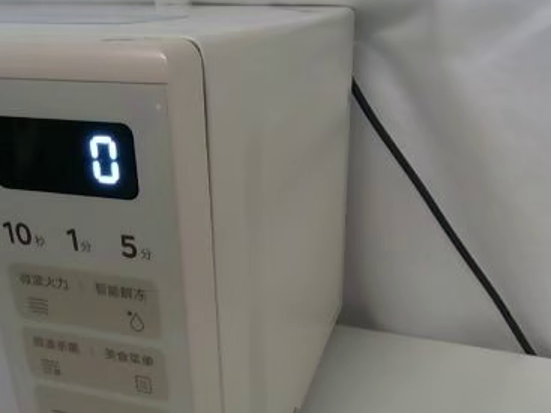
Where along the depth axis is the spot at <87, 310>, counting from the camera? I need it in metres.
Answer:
0.205 metres
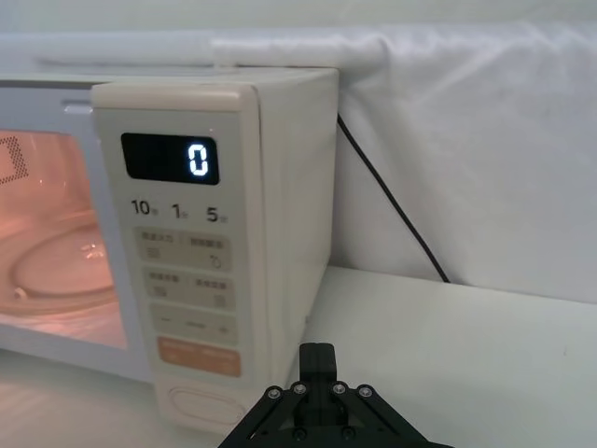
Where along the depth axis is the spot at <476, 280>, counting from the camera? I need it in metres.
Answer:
0.468 metres
